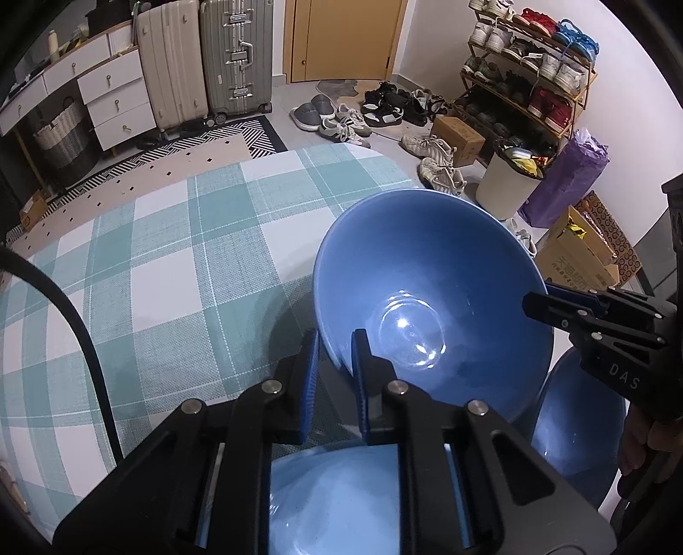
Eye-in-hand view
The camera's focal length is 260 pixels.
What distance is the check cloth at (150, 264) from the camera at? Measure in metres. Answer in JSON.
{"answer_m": 0.259}
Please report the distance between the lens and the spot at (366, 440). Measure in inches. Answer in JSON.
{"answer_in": 2.7}
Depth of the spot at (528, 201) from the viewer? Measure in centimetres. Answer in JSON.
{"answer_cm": 125.6}
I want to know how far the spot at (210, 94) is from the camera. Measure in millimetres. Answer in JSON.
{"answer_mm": 1290}
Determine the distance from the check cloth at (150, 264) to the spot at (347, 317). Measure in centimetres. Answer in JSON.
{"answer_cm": 24.6}
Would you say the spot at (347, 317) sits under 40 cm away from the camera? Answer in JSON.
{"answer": true}
